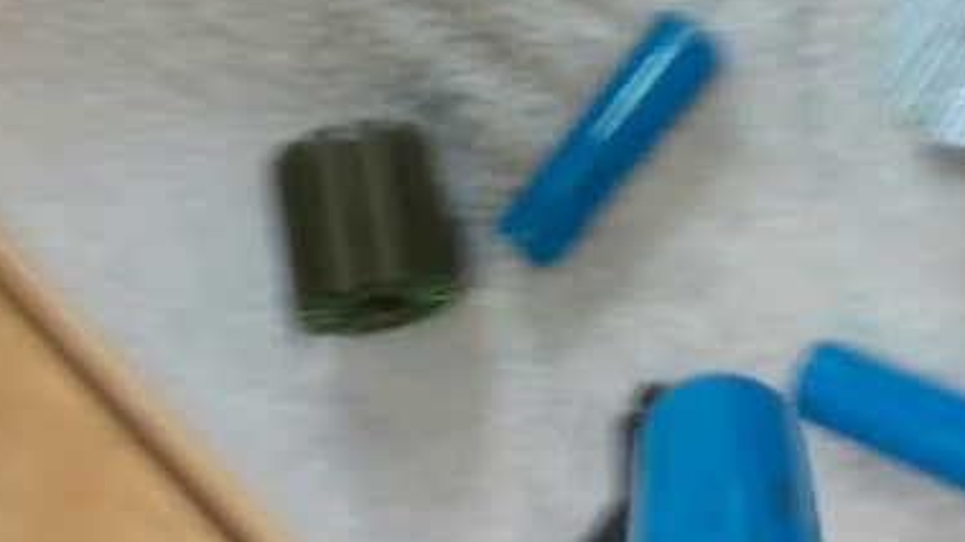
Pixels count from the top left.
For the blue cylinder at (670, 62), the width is 1.7 cm.
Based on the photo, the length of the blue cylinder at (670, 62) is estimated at 6.5 cm.
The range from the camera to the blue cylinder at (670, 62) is 35.3 cm.
